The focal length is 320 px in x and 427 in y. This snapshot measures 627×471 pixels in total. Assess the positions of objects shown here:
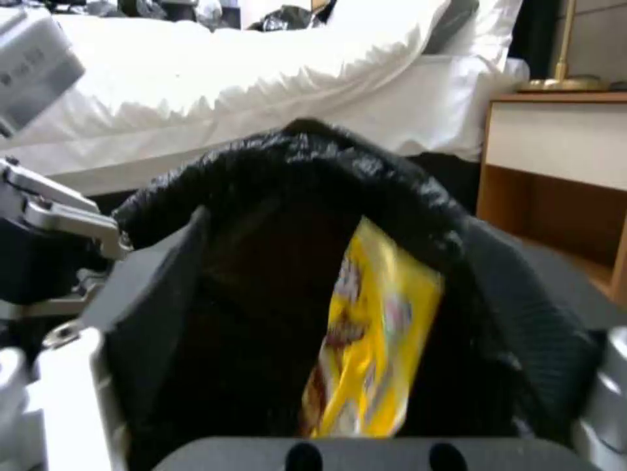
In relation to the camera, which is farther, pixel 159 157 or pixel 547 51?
pixel 547 51

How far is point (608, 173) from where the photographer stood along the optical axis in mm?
706

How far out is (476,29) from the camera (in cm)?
96.9

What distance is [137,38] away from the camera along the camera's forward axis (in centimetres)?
56.5

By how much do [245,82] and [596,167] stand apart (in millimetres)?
799

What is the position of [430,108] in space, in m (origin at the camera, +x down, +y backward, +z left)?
(-0.259, -0.863, -0.320)

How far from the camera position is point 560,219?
1026 mm

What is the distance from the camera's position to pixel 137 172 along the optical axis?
59.2 cm

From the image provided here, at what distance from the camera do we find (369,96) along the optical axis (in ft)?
2.507

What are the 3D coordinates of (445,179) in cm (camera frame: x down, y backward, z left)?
(-13.0, -97.7, -40.9)

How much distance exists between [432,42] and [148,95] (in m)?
0.777

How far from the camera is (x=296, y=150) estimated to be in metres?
0.163

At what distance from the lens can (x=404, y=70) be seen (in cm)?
79.4

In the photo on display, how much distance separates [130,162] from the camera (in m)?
0.578

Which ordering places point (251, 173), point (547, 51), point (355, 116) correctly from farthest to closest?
point (547, 51)
point (355, 116)
point (251, 173)

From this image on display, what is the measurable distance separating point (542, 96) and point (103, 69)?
981mm

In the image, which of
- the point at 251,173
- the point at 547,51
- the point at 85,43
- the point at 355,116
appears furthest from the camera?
the point at 547,51

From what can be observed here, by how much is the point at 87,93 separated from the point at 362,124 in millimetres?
559

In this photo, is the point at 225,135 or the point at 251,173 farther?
the point at 225,135

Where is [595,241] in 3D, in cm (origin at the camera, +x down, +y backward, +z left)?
(1.1, -94.4, -84.9)

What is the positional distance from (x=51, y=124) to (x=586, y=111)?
108.4cm

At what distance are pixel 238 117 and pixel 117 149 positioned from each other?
218 millimetres

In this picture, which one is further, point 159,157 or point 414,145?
point 414,145
